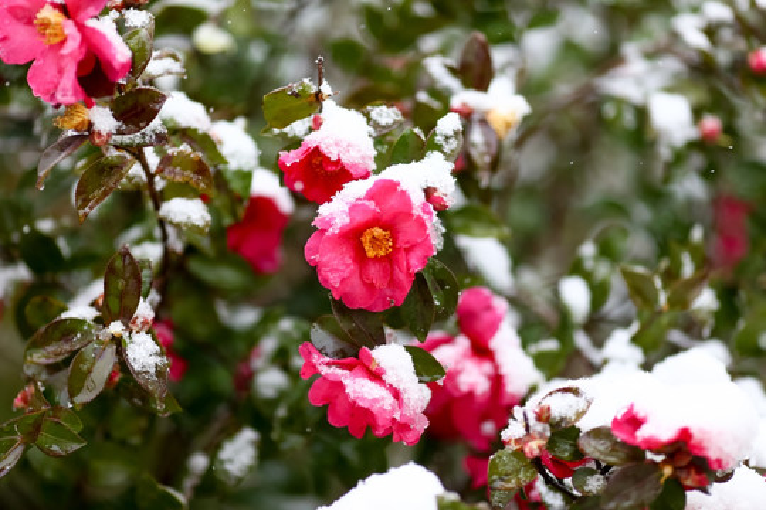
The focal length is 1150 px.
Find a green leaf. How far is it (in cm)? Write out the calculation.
Location: (121, 288)
Opposite edges: (117, 319), (126, 247)
Apparent span = √((126 − 117)² + (319 − 247)²) = 73 px
Physical span ≈ 4.1 cm
Depth = focal length × physical span / apparent span = 1150 × 4.1 / 73 = 64.6 cm
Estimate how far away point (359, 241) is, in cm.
62.1
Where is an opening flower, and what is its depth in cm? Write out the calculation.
Location: (372, 245)
Opposite edges: (332, 295), (412, 199)
Apparent span = √((412 − 332)² + (295 − 199)²) = 125 px
Physical span ≈ 6.7 cm
Depth = focal length × physical span / apparent span = 1150 × 6.7 / 125 = 61.6 cm
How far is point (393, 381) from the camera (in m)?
0.622
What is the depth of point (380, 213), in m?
0.612
